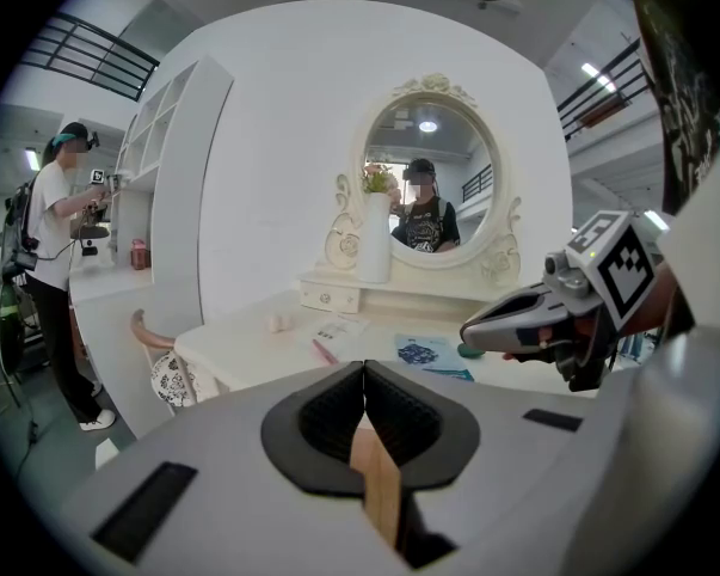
- What distance is there between pixel (322, 250) and pixel (290, 280)? Give it in mm. Tell me briefly.
- The Euclidean distance from pixel (322, 250) to pixel (290, 280) measures 171 mm.
- Is pixel (438, 288) more remote from the camera than pixel (322, 250)?
- No
- What depth would a depth sensor at the camera report for pixel (300, 179)? Give it in mm. Tell me briefly.
- Measured from the camera, pixel (300, 179) is 561 mm away.
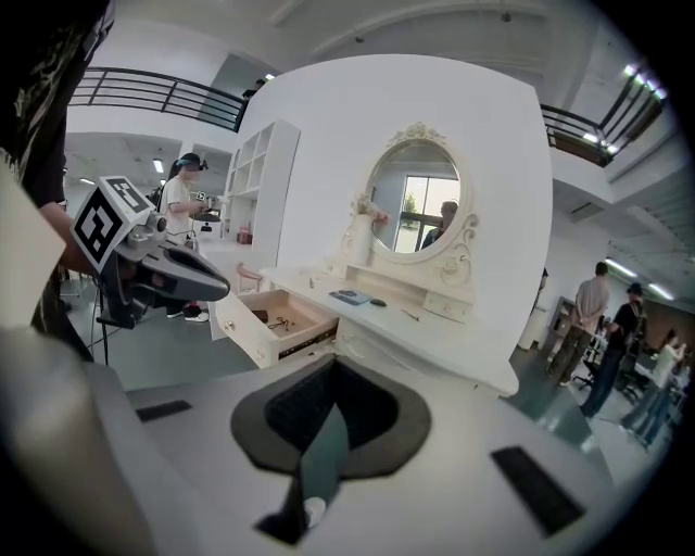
- What distance is there between pixel (419, 144) and pixel (290, 179)? Give it in mm. Tell me briefly.
- The Euclidean distance from pixel (419, 144) to pixel (290, 179) measures 1058 mm.
- Is pixel (222, 243) more remote from the camera than pixel (409, 203)?
- Yes
- What depth would a depth sensor at the camera report for pixel (470, 178)? Give it in mm. Tell me briefly.
- Measured from the camera, pixel (470, 178) is 520 mm away.
